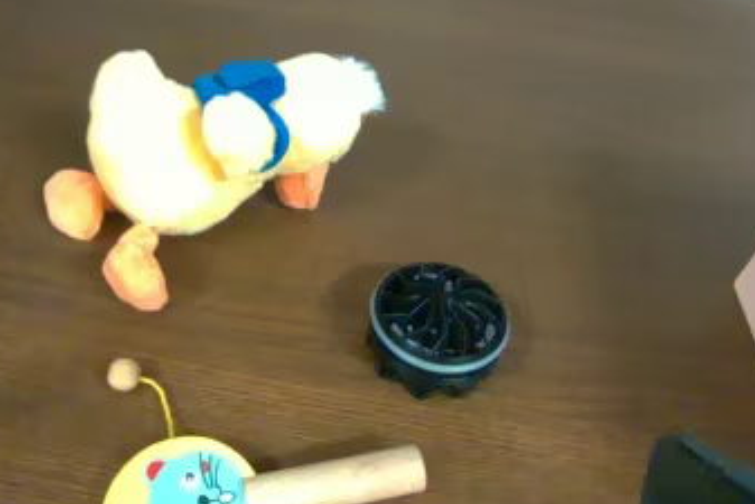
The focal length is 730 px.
the black round wheel-like toy forward separation from the jaw tips along the gripper's pointing direction: 15.0 cm
the yellow plush duck distance along gripper axis: 19.4 cm
the black round wheel-like toy lateral offset from jaws: right by 5.0 cm
the yellow plush duck left-right relation to gripper: left
